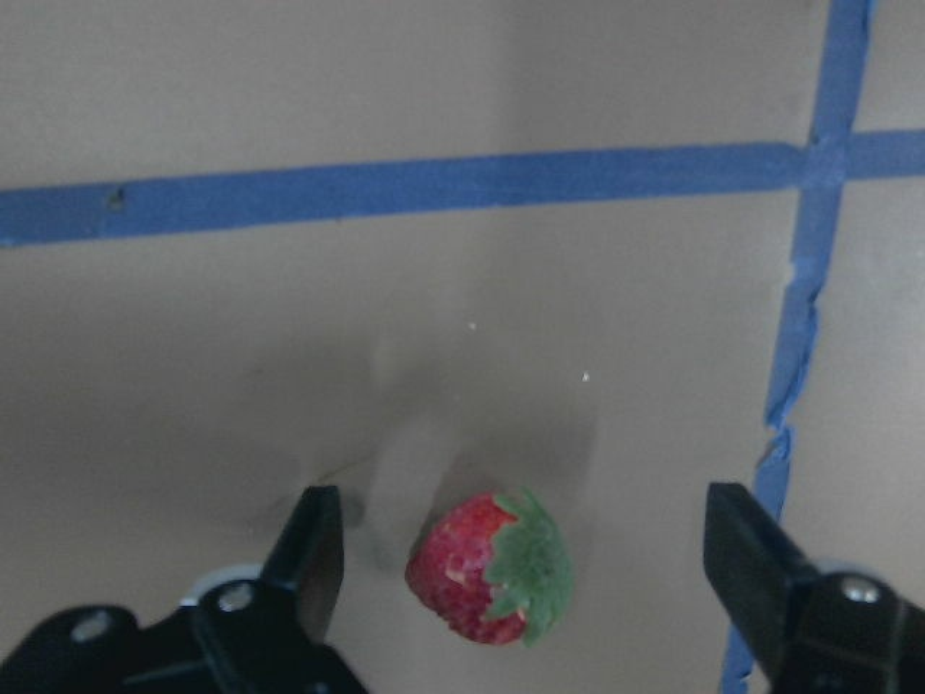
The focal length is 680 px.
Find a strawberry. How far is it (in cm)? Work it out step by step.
Position in the image: (489, 570)
Endpoints: (444, 516), (552, 623)
Apparent size = sqrt((552 - 444)^2 + (623 - 516)^2) = 152 px
Real size ≈ 3.1 cm
Distance = focal length * real size / apparent size = 680 * 3.1 / 152 = 13.9 cm
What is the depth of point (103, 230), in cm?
12.0
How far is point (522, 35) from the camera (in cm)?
12.1
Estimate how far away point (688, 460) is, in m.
0.17
